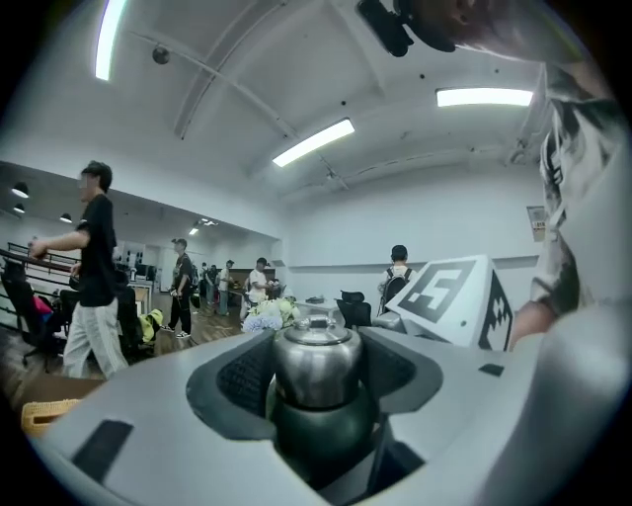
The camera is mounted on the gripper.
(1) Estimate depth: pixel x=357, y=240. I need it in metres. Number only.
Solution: 2.6
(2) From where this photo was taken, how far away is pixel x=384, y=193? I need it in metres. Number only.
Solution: 2.4
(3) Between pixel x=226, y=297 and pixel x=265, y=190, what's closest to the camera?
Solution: pixel x=265, y=190
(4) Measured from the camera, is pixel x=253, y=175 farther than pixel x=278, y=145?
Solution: yep
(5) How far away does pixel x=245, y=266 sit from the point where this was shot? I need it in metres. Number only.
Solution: 4.4
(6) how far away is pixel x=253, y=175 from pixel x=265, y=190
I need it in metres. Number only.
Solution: 0.5
